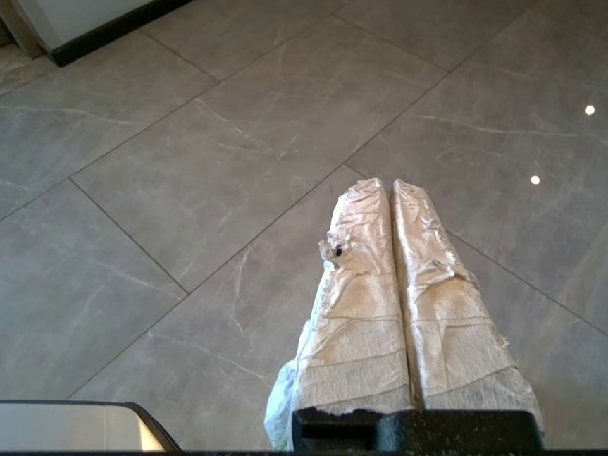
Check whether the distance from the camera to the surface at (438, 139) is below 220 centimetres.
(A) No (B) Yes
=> B
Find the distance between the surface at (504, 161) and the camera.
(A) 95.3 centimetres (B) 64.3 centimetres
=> A
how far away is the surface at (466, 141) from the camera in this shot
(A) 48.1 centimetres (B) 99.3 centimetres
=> B
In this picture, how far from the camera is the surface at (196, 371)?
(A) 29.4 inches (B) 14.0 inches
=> A
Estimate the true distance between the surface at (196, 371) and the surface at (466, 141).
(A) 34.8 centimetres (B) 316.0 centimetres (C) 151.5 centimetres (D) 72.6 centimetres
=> D
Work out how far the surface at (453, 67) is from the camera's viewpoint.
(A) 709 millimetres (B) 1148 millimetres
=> B
